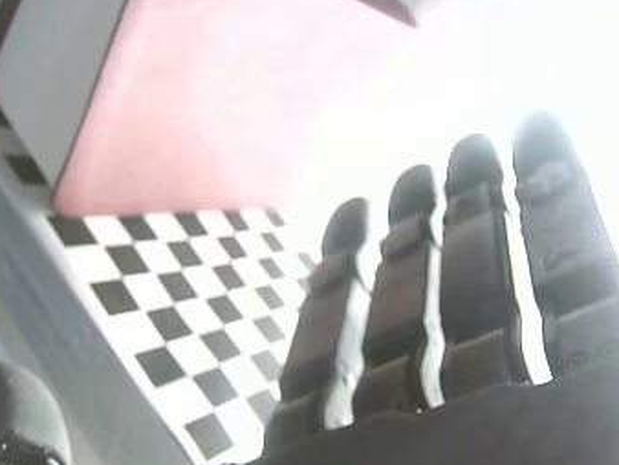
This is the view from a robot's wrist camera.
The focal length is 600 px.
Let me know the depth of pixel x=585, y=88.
The depth is 13.6 inches.
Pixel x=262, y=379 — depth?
It's 7.9 inches away.
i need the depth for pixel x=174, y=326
Pixel x=174, y=326 sits about 7.5 inches away.
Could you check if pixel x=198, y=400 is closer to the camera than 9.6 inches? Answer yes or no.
yes
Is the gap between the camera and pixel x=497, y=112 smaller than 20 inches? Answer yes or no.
yes
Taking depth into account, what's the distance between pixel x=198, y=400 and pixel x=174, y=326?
roughly 1.1 inches
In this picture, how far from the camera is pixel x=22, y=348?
Somewhere near 7.3 inches.
